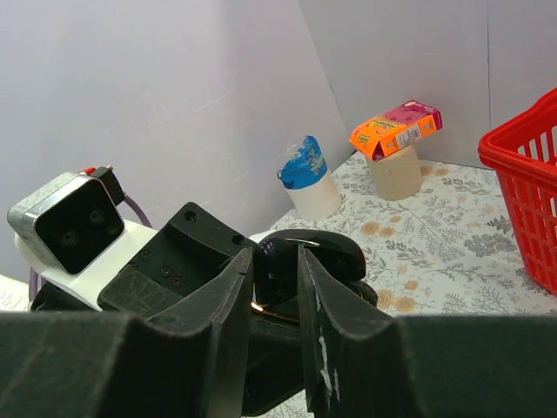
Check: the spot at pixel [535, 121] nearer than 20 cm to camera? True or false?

False.

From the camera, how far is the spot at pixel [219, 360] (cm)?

The spot at pixel [219, 360] sits about 7.0 cm away.

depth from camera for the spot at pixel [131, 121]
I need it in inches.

Roughly 27.0 in from the viewpoint.

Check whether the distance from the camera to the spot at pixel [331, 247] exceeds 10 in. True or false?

False.

